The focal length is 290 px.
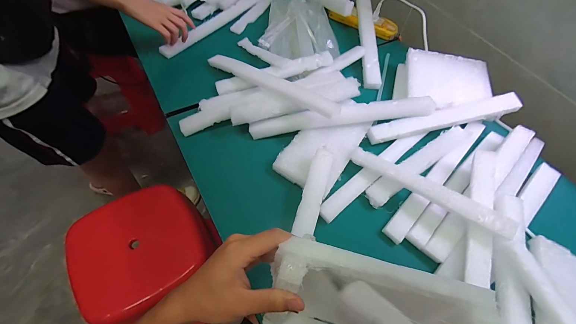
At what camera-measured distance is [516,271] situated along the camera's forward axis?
36.5 centimetres

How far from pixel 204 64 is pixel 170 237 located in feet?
1.441

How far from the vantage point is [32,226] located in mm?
1196

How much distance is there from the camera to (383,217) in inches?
17.96

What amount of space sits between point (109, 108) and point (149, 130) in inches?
11.01

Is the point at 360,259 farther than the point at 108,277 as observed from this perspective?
No

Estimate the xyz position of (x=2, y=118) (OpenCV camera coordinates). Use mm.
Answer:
(-560, -84, 559)

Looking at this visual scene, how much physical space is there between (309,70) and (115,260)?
633 millimetres

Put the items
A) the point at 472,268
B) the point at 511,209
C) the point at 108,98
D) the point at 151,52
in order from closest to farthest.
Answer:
the point at 472,268 < the point at 511,209 < the point at 151,52 < the point at 108,98

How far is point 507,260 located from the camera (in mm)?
375

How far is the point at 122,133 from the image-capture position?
59.34 inches

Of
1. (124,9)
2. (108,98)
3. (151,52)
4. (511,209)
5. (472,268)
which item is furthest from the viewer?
(108,98)

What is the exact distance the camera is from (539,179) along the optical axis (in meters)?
0.501

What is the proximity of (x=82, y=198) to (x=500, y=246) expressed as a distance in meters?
1.497

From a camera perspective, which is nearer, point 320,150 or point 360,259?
point 360,259

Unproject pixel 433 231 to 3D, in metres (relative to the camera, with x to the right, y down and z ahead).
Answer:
(0.222, 0.105, 0.435)

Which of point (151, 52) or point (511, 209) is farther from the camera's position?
point (151, 52)

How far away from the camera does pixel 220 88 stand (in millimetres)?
569

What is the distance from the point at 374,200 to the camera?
46.2 centimetres

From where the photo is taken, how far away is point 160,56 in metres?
0.639

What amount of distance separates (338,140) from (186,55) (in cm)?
39.2

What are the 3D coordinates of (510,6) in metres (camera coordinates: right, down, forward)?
(0.496, -0.345, 0.635)

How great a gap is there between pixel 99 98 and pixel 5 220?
707 millimetres
